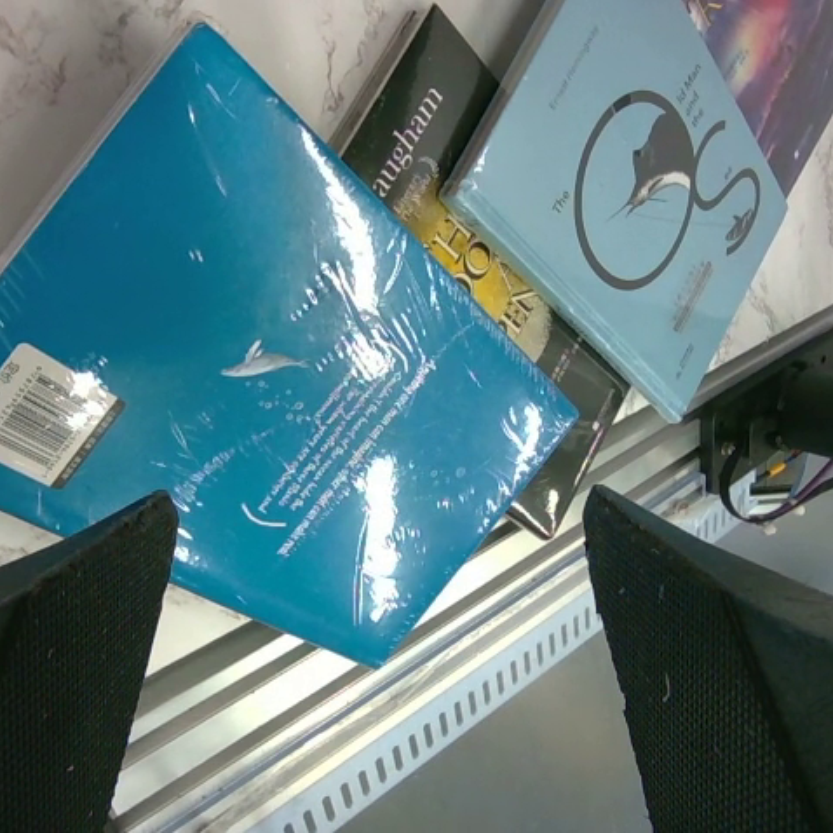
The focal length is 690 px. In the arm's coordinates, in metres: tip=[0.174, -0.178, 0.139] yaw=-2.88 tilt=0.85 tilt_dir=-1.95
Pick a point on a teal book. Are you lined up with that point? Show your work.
Teal book: pixel (234, 396)
Going straight down, the gripper lands at: (216, 421)
Error right in the picture ≈ 0.006 m
Error up in the picture ≈ 0.008 m
Picture right, in the arm's axes = (cos(yaw), sin(yaw)) = (cos(-2.88), sin(-2.88)) = (-0.966, -0.259)
Picture up, in the arm's axes = (-sin(yaw), cos(yaw)) = (0.259, -0.966)
Move = error right × picture right + error up × picture up = 0.006 × (-0.966, -0.259) + 0.008 × (0.259, -0.966) = (-0.004, -0.009) m
New position = tip + move = (0.174, -0.178) + (-0.004, -0.009) = (0.170, -0.187) m
Length of the move = √((-0.004)² + (-0.009)²) = 0.010 m
Lined up (within 0.02 m)? 0.010 < 0.02, so yes
